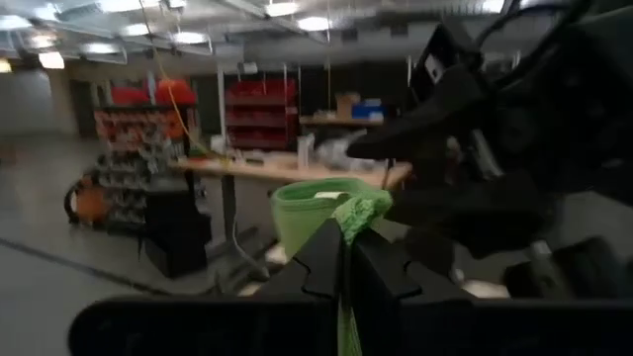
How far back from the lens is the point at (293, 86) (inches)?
Approximately 181.3 inches.

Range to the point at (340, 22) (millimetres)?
It's roughly 4400 millimetres from the lens.

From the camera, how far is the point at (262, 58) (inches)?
Approximately 187.8 inches.

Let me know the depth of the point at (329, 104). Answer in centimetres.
Close to 457.8 centimetres.

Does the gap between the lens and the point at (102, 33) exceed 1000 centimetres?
Nope

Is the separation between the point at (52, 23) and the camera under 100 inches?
Nope

